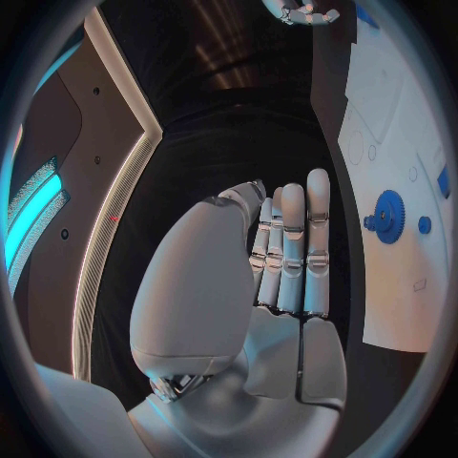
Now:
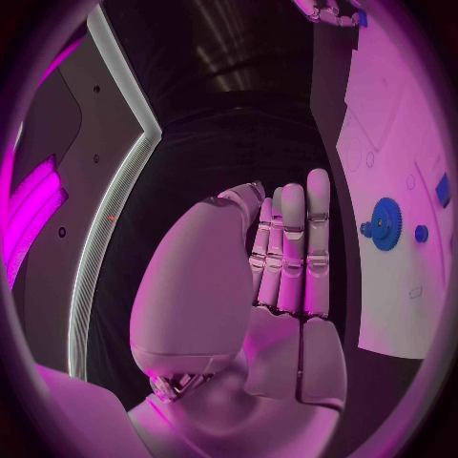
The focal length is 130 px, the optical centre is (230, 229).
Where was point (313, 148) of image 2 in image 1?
[314, 143]
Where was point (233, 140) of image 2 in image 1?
[234, 138]
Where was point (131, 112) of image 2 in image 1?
[131, 112]
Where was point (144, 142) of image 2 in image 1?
[145, 142]
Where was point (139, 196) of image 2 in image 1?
[141, 196]
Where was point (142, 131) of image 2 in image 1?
[143, 131]
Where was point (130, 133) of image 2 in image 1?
[130, 133]
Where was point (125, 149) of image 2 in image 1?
[126, 149]
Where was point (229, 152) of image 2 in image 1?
[230, 149]
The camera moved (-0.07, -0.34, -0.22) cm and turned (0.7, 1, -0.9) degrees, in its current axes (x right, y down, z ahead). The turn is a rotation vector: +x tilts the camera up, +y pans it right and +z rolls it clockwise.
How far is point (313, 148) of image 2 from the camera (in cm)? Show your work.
In image 1: (314, 143)
Lens distortion: too large to triangulate
Depth by eye ~ 70.5 cm
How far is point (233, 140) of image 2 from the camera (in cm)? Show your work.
In image 1: (234, 138)
Lens distortion: too large to triangulate
Depth by eye ~ 92.0 cm
